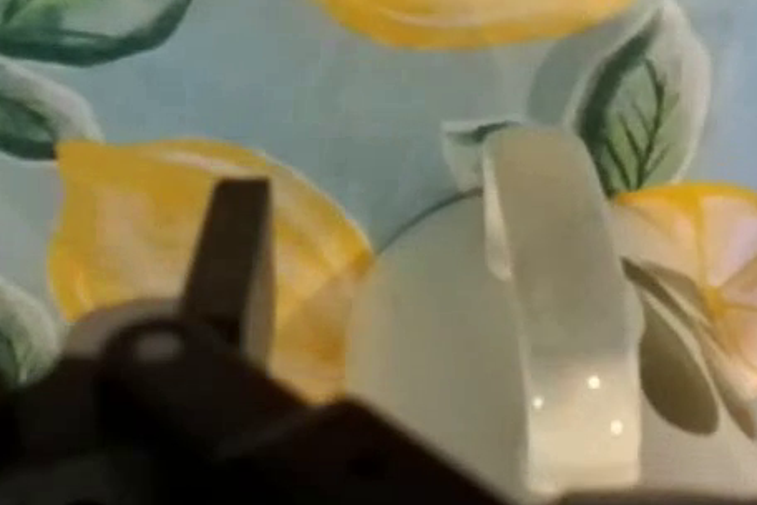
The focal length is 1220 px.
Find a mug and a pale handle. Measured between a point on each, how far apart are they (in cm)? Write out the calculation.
Mug: pixel (545, 407), depth ≈ 18.2 cm
Pale handle: pixel (545, 208), depth ≈ 19.4 cm
Difference across the image ≈ 2.8 cm
Depth difference = 19.4 - 18.2 = 1.2 cm
Total distance = √(difference across the image² + depth difference²) = √(2.8² + 1.2²) = 3.0 cm
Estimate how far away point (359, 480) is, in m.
0.09
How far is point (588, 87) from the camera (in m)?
0.25
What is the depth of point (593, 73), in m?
0.25
